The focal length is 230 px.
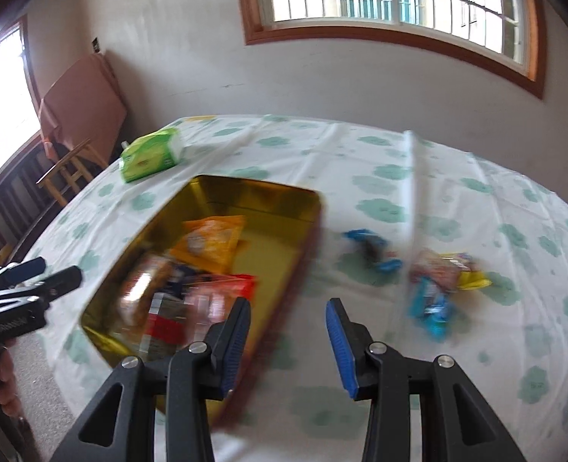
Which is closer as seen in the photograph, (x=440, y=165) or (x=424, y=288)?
(x=424, y=288)

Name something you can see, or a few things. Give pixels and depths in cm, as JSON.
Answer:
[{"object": "blue packet", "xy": [430, 309], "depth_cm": 16.4}, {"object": "orange packet", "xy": [212, 241], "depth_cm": 23.7}, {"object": "blue wrapper", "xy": [371, 250], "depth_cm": 22.4}, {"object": "green tissue pack", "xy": [151, 153], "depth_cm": 40.1}]

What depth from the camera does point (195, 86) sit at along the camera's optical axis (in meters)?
1.300

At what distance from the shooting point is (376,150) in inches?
15.48

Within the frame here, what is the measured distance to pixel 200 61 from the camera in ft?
3.780

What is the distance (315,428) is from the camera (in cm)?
12.9

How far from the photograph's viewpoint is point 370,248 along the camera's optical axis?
0.225m

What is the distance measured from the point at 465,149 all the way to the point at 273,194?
114.2cm

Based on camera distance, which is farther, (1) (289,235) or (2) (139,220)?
(2) (139,220)

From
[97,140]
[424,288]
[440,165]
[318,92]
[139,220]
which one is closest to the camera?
[424,288]

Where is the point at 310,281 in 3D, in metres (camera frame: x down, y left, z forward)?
(0.049, -0.026, 0.224)

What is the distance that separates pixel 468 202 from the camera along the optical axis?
280mm

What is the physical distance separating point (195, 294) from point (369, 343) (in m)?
0.157

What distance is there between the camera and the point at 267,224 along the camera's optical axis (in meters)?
0.283

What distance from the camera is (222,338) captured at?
0.081m

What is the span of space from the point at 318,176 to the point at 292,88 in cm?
100.5

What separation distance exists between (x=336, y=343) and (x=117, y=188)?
536mm

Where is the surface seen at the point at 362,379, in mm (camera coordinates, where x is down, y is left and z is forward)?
(48, -26, 63)
